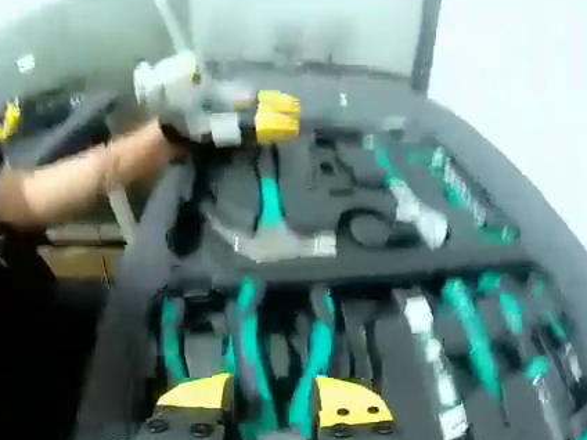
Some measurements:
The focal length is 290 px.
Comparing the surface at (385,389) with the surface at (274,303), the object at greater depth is the surface at (274,303).
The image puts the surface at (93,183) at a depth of 336 millimetres.
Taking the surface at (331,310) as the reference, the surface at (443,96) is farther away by 604 millimetres.
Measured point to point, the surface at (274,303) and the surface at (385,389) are 90 millimetres apart.
